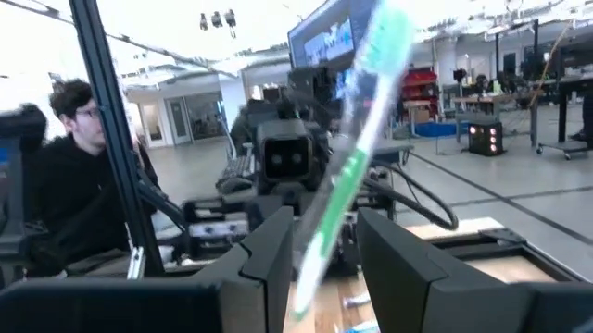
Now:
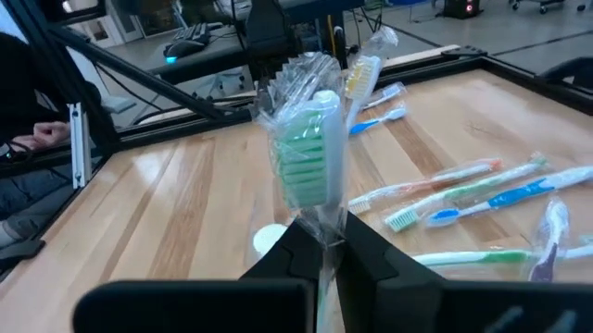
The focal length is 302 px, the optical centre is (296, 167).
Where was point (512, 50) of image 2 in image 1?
[542, 193]
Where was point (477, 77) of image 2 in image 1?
[518, 266]
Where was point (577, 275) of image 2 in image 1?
out of view
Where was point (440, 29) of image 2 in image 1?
[467, 164]
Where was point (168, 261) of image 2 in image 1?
out of view
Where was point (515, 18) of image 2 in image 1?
[540, 162]
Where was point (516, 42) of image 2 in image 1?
[545, 185]
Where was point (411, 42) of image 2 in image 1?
[440, 174]
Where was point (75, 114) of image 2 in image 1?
[136, 257]
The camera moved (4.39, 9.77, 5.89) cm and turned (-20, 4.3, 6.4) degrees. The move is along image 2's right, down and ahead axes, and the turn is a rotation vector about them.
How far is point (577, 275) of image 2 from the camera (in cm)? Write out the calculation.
Same point in image 1: out of view, so can't triangulate
Estimated depth ≈ 21.2 cm
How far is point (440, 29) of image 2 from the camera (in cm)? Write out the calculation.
Same point in image 1: (467, 164)
Lens distortion: small
With the camera's turn undone = (467, 164) rotated by (20, -4.3, -6.4) degrees = (442, 37)
Disparity in y = 37 − 29 = 8 px, too small to triangulate
Estimated depth ≈ 386.6 cm
